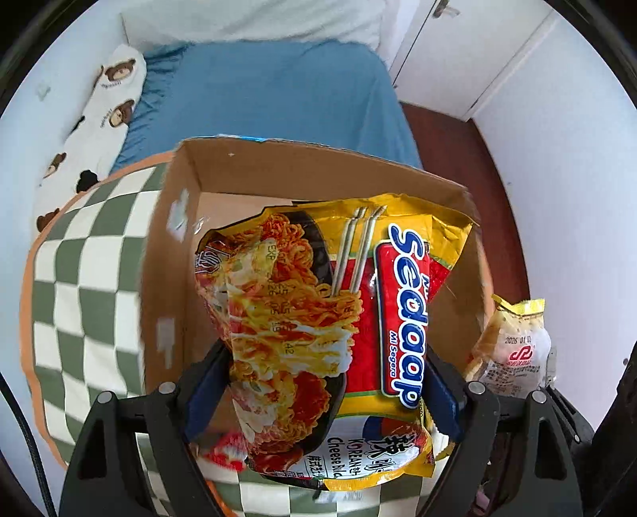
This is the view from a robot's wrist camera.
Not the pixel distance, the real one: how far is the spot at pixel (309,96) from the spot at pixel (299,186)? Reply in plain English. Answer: roughly 37.0 inches
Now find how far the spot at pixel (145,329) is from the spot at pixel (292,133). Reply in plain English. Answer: About 37.3 inches, straight-line.
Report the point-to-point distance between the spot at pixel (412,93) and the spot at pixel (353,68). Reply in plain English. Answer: Approximately 41.4 inches.
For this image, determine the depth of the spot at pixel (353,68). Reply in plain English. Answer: Looks like 42.6 inches.
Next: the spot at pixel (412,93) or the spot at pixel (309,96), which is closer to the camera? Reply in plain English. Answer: The spot at pixel (309,96), by the look of it.
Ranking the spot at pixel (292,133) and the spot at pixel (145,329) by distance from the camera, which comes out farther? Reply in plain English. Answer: The spot at pixel (292,133) is more distant.
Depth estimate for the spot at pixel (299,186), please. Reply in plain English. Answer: 14.1 inches.
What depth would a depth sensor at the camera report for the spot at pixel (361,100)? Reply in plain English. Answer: Close to 39.7 inches.
